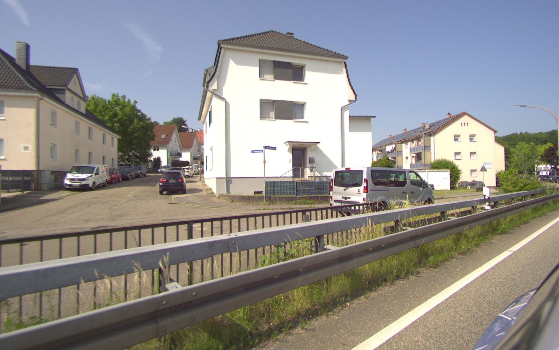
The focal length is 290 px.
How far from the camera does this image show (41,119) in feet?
72.6

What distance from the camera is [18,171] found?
19470 mm

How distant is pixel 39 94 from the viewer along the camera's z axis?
70.2ft

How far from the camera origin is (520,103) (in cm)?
2146

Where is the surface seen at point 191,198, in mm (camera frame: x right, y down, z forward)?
(-5289, 1628, 18048)

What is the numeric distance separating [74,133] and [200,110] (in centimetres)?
1282

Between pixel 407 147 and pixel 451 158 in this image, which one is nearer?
pixel 451 158

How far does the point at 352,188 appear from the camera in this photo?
10.4 metres

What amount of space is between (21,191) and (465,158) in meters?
52.6

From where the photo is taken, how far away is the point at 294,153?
2166 centimetres

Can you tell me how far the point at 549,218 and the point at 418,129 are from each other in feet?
162

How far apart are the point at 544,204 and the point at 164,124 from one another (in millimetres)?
74875

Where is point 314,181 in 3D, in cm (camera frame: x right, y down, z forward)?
(233, 59, 1760)

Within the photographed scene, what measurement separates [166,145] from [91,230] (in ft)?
209

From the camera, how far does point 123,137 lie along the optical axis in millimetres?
51464

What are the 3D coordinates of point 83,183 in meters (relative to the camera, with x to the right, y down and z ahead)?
(-14.68, 0.83, 22.05)

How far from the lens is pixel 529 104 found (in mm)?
21130

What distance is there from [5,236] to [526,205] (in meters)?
16.5

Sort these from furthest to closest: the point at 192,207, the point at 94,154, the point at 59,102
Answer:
1. the point at 94,154
2. the point at 59,102
3. the point at 192,207

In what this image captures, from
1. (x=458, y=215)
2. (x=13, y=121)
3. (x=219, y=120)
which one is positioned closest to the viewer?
(x=458, y=215)

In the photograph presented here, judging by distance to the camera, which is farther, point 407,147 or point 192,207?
point 407,147

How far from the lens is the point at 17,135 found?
21.0 m

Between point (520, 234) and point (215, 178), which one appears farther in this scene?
point (215, 178)
